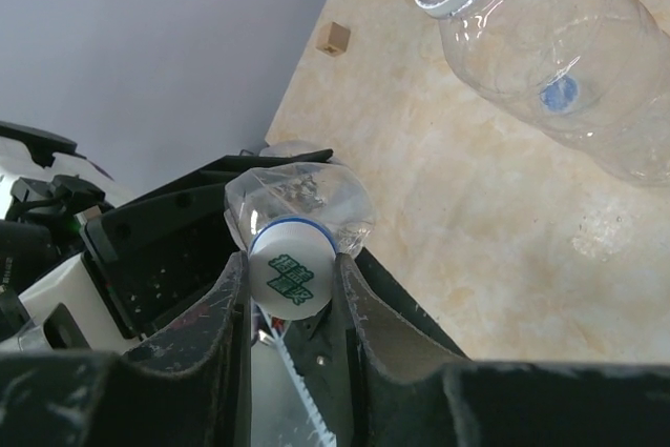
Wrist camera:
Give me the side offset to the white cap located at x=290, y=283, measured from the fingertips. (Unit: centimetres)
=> left 0.2 centimetres
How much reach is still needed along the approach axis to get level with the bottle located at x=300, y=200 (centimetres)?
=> 4.5 centimetres
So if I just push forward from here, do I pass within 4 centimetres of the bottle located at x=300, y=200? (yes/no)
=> yes
